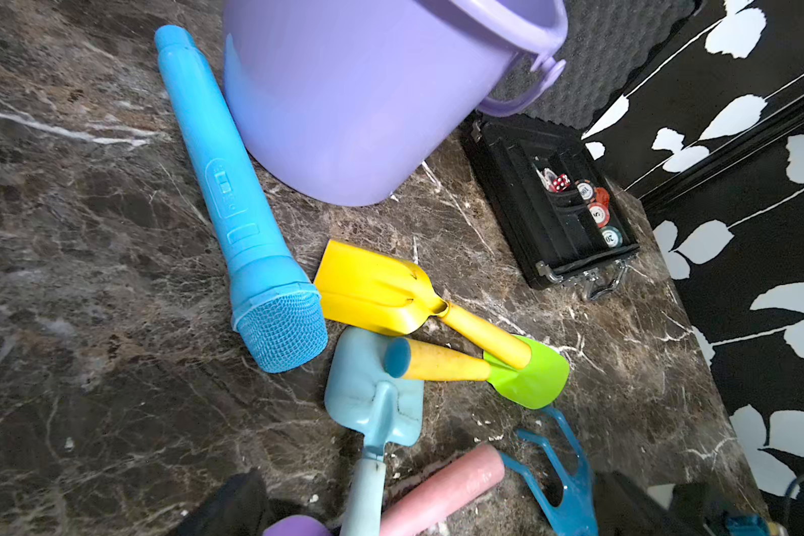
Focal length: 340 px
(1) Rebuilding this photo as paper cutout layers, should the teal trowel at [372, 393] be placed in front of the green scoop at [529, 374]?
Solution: yes
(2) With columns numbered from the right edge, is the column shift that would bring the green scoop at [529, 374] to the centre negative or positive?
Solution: positive
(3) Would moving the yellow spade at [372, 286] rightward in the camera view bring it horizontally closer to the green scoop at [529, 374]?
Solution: yes
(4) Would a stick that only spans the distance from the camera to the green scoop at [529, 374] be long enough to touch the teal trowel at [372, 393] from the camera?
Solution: yes
